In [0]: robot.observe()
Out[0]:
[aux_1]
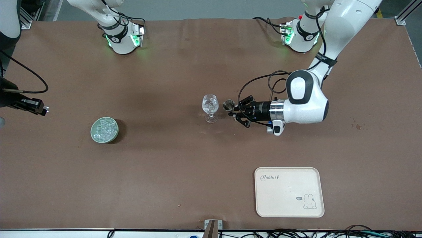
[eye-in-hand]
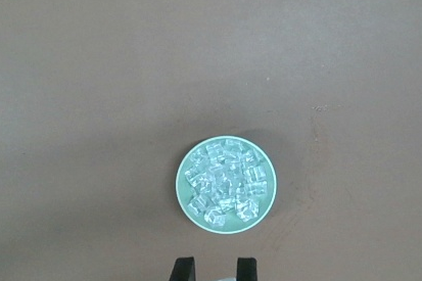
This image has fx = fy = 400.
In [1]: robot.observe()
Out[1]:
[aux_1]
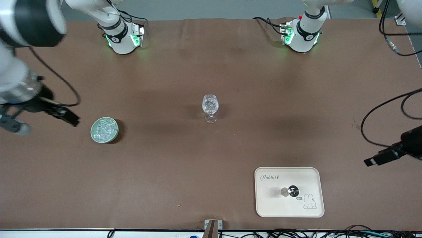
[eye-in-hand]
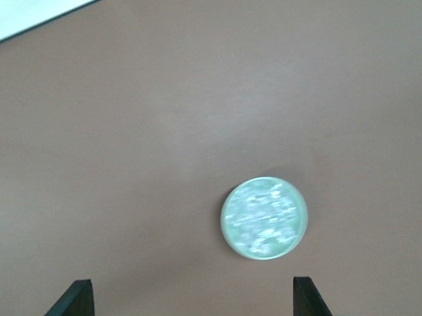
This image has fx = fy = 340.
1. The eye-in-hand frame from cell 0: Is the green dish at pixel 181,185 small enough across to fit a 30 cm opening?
Yes
